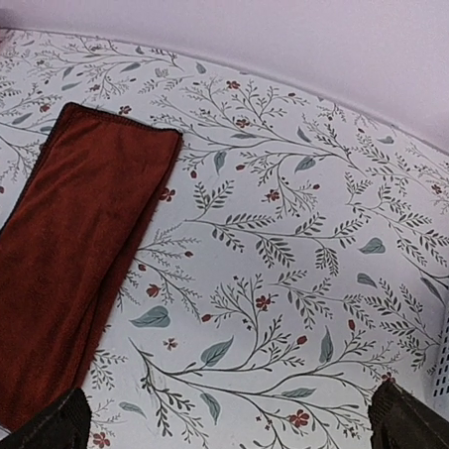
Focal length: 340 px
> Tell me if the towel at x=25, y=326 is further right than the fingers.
No.
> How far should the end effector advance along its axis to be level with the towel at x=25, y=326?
5.2in in the pointing direction.
